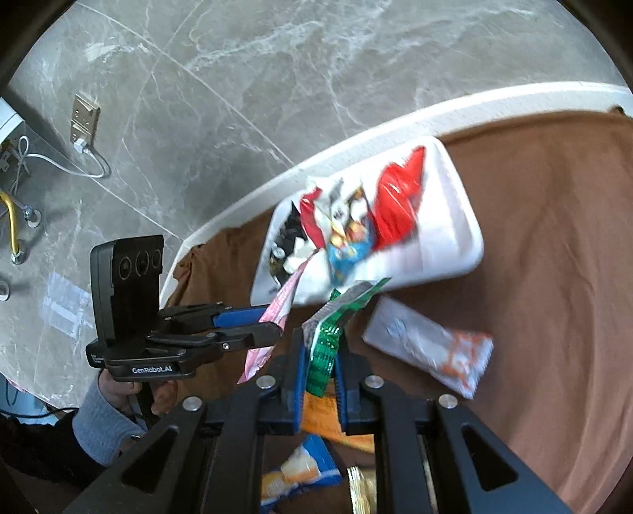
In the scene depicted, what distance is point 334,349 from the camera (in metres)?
0.099

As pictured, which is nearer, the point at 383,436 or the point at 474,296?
the point at 383,436

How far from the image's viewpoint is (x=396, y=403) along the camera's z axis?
0.217 ft

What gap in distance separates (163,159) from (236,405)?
48.8 cm

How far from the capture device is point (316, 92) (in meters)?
0.239

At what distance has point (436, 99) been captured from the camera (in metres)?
0.208

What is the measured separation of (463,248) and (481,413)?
138 mm

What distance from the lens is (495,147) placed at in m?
0.204

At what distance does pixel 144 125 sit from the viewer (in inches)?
11.83

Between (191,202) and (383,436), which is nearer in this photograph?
(383,436)

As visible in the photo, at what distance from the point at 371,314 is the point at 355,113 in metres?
0.245

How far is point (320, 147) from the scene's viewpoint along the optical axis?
1.038 ft

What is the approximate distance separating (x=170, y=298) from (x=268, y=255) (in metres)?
0.406

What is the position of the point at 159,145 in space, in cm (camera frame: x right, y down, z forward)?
(-29.4, -23.9, 34.0)

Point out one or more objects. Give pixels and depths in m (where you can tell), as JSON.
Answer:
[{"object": "green snack packet", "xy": [328, 336], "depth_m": 0.100}, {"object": "clear-and-orange packet", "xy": [431, 352]}, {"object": "tray", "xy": [455, 245], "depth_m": 0.195}, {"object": "gold packet", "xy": [360, 490]}, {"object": "brown cloth", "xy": [554, 277]}, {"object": "blue-and-white packet", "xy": [301, 471], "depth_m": 0.167}]

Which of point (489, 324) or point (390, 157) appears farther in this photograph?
point (390, 157)

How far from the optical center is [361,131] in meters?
0.280

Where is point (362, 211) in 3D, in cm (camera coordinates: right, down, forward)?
(4.3, -5.5, 21.1)
